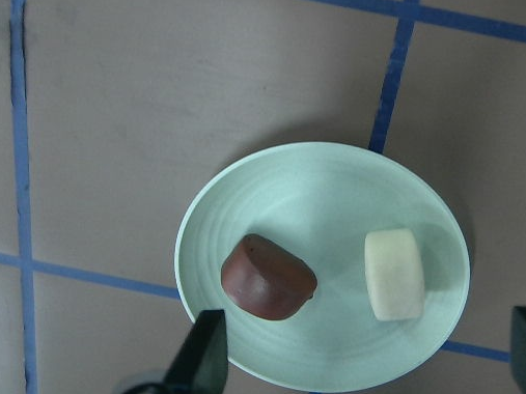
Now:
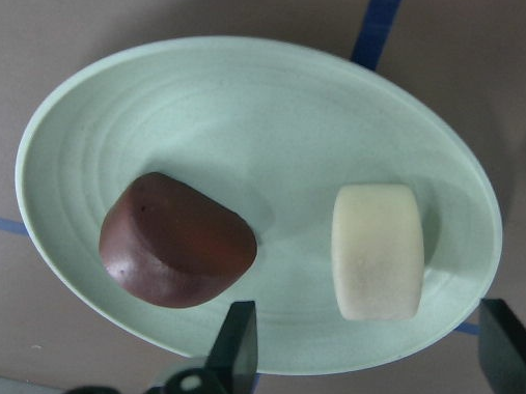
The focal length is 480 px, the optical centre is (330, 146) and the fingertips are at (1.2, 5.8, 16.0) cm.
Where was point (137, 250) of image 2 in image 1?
[248, 275]
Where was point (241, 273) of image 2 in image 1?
[309, 296]
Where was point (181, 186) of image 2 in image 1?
[269, 241]
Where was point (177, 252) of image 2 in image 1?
[273, 272]
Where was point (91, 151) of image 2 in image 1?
[216, 223]
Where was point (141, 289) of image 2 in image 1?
[249, 303]
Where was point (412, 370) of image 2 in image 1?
out of view
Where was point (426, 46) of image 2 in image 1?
[407, 143]
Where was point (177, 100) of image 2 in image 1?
[271, 185]
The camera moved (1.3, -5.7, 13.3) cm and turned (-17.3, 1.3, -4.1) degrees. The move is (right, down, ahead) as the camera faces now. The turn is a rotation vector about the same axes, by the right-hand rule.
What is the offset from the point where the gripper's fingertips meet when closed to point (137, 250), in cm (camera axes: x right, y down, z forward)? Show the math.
Match in image 1: (248, 275)
Lens distortion: small
Without the rotation = (248, 275) rotated by (17.3, -1.3, 4.1) degrees = (236, 121)
Parallax in y = 121 - 250 = -129 px
Pixels from centre = 121 - 146 = -25 px
Depth = (focal length * move down - pixels from centre * move ahead) / parallax = (480 * (-5.7) - (-25) * 13.3) / (-129) = (-2736 - (-332.5)) / (-129) = -2403.5 / (-129) = 18.6 cm
Right of the camera = (x - centre x) * depth / focal length = (137 - 330) * 18.6 / 480 = -7.5 cm
Down from the camera = (y - centre y) * depth / focal length = (250 - 146) * 18.6 / 480 = 4.0 cm
From the fingertips = (right, down, depth) - fingertips = (-7.5, 4.0, 18.6) - (1.2, 5.8, 16.0) = (-8.7, -1.8, 2.6) cm
Is that point where the fingertips would close? no
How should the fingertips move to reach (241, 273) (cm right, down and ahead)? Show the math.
Match in image 1: (309, 296)
Lens distortion: small
Without the rotation = (309, 296) rotated by (17.3, -1.3, 4.1) degrees = (294, 145)
Parallax in y = 145 - 273 = -128 px
Pixels from centre = 145 - 146 = -1 px
Depth = (focal length * move down - pixels from centre * move ahead) / parallax = (480 * (-5.7) - (-1) * 13.3) / (-128) = (-2736 - (-13.3)) / (-128) = -2722.7 / (-128) = 21.3 cm
Right of the camera = (x - centre x) * depth / focal length = (241 - 330) * 21.3 / 480 = -3.9 cm
Down from the camera = (y - centre y) * depth / focal length = (273 - 146) * 21.3 / 480 = 5.6 cm
From the fingertips = (right, down, depth) - fingertips = (-3.9, 5.6, 21.3) - (1.2, 5.8, 16.0) = (-5.1, -0.2, 5.3) cm
Is that point where the fingertips would close? no
